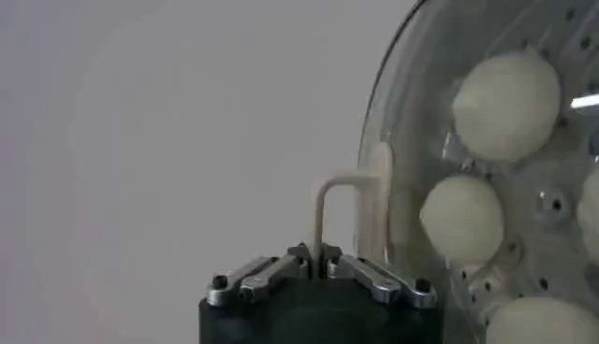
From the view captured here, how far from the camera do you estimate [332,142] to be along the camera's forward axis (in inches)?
19.90

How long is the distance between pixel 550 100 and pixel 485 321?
0.597 ft

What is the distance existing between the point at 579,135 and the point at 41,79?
0.62 metres

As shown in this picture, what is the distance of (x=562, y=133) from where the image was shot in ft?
0.63

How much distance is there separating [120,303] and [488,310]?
1.692ft

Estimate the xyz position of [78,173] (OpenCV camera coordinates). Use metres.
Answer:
(-0.338, 0.002, 0.472)

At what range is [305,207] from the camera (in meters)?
0.51

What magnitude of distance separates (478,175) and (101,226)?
1.706 ft

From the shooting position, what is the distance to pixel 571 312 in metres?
0.17

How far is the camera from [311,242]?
16.8 centimetres

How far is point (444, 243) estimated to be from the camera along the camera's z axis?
25.3cm

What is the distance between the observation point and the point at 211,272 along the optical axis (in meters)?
0.51

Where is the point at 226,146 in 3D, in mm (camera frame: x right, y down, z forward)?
(-111, -41, 487)

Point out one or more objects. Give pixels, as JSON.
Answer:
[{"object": "cover", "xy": [412, 112]}]

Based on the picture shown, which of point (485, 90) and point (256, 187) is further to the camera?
point (256, 187)

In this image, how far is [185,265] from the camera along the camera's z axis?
19.74 inches

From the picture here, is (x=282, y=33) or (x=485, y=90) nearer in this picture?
(x=485, y=90)

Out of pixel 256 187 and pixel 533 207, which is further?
pixel 256 187
